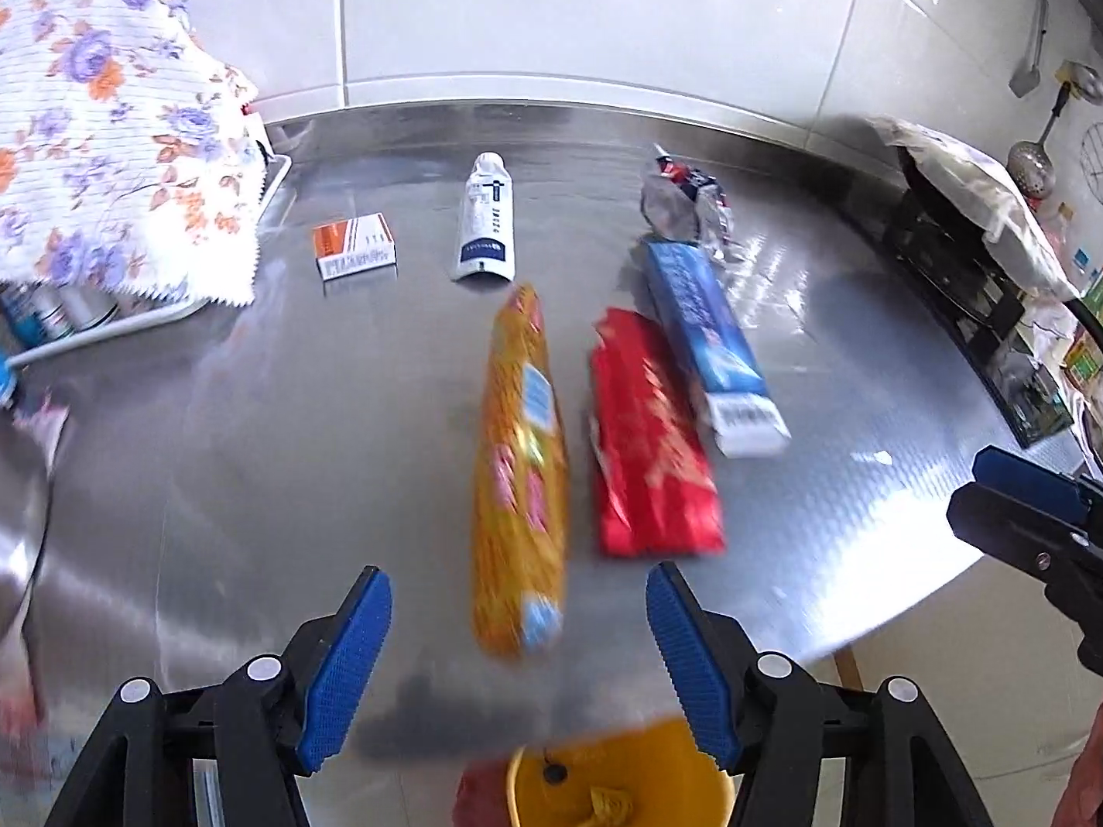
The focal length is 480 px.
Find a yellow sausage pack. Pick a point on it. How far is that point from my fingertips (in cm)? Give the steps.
Where the fingertips would meet: at (518, 575), depth ≈ 13.1 cm
Yellow sausage pack: at (519, 468), depth ≈ 18.2 cm
Forward = object depth - fingertip depth = 18.2 - 13.1 = 5.1 cm
Right of the fingertips ≈ 0.0 cm
Down from the fingertips ≈ -2.8 cm
Total distance = √(forward² + right² + down²) = √(5.1² + 0.0² + (-2.8)²) = 5.8 cm
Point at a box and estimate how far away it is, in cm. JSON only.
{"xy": [360, 244], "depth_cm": 27.1}
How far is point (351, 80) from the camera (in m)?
0.35
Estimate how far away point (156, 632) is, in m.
0.15
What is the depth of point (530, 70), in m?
0.38
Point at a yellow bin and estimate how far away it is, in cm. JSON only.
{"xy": [666, 803], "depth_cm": 44.6}
